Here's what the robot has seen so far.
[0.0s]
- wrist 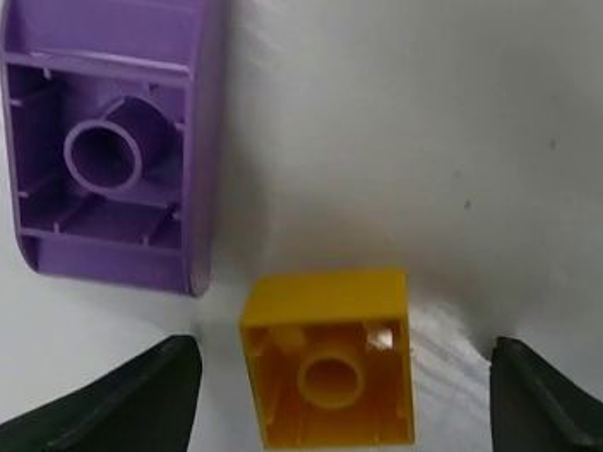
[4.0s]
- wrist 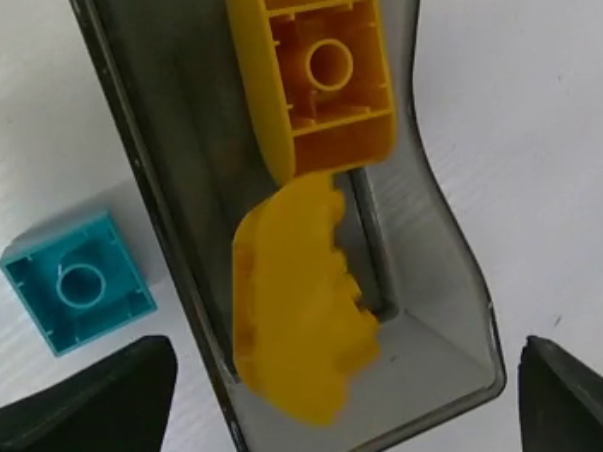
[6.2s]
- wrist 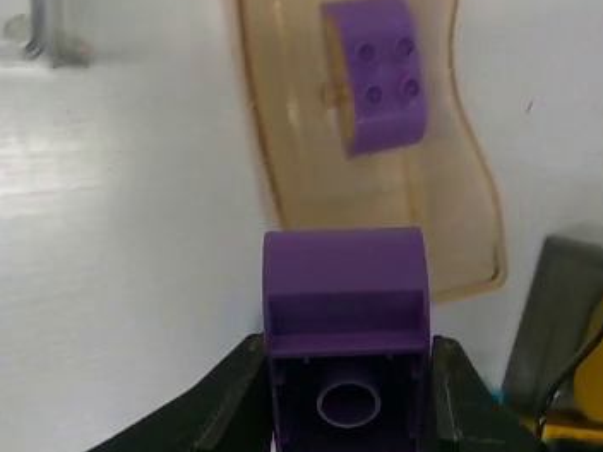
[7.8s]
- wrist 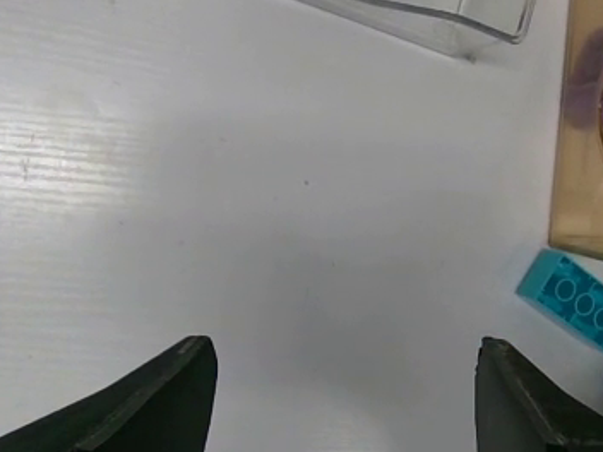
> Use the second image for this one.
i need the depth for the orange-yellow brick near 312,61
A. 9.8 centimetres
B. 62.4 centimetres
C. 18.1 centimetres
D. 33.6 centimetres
C
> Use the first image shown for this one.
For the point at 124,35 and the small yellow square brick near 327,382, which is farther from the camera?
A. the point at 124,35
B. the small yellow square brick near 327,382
B
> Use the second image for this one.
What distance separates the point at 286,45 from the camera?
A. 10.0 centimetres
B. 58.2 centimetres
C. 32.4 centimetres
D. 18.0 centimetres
D
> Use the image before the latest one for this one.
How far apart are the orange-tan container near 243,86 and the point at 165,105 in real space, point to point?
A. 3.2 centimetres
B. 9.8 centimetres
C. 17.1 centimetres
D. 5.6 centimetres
A
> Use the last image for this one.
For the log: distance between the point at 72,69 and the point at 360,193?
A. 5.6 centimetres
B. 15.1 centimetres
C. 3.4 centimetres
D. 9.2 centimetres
B
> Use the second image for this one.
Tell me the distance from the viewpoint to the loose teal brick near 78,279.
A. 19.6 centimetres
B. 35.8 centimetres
A
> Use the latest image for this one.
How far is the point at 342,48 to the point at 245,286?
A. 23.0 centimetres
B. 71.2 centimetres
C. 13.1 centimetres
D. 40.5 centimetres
C
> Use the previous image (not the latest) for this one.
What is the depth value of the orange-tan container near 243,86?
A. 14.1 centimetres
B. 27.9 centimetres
B
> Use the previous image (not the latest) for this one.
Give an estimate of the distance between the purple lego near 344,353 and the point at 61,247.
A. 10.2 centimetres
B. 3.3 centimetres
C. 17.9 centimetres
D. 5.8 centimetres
C
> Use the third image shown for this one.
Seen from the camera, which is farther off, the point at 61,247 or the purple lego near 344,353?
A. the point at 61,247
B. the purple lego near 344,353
A
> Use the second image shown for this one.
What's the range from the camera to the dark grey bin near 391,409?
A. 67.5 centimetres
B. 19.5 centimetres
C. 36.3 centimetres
B
